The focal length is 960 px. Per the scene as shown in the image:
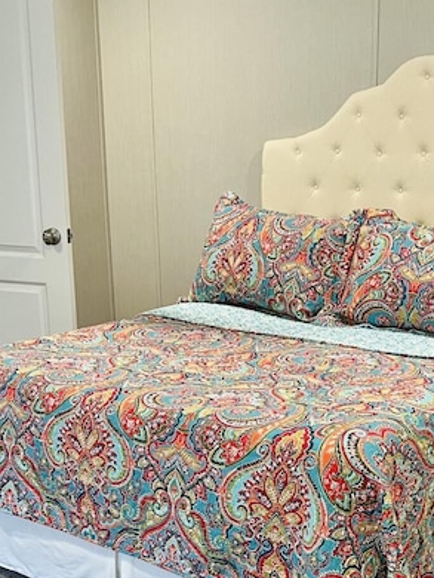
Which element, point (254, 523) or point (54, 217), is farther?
point (54, 217)

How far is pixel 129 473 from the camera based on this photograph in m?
2.59

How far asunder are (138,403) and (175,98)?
2543 mm

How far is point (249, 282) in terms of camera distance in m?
3.82

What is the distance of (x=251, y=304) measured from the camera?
384cm

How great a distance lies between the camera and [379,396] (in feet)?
8.65

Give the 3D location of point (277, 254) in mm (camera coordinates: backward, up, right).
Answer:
(-3793, 132, 239)

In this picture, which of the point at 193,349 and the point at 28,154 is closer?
the point at 193,349

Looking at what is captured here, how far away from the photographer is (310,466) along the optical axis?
2271 millimetres

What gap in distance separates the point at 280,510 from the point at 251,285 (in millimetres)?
1607

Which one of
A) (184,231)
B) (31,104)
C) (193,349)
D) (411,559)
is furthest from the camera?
(184,231)

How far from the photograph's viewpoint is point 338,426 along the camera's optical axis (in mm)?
2359

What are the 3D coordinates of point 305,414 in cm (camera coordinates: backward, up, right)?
(-248, -33, 23)

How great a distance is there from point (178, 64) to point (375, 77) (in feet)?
3.46

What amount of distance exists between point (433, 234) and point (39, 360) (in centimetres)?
151

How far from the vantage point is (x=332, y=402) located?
260 cm

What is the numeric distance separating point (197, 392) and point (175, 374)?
0.73ft

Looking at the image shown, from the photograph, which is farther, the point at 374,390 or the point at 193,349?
the point at 193,349

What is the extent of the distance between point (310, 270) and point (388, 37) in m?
1.15

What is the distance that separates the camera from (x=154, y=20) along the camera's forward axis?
486 cm

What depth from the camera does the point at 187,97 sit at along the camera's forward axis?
189 inches

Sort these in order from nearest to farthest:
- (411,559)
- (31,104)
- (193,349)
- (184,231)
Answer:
(411,559), (193,349), (31,104), (184,231)

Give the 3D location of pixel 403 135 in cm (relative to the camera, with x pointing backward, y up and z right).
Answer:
(-410, 64, 79)
